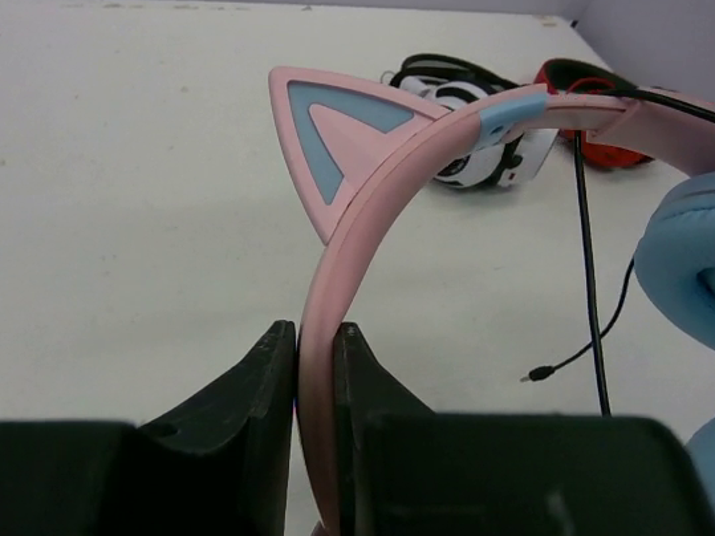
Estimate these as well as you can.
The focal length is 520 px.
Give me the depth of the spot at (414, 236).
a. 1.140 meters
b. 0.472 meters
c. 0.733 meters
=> b
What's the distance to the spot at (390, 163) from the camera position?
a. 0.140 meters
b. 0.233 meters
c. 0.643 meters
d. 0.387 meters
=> a
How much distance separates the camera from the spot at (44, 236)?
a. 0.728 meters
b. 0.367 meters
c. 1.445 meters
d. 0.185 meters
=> b
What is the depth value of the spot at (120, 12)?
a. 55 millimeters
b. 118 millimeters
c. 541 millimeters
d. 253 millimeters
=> c
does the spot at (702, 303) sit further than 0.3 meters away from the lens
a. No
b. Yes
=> a
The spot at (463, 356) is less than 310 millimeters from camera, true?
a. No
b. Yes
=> a
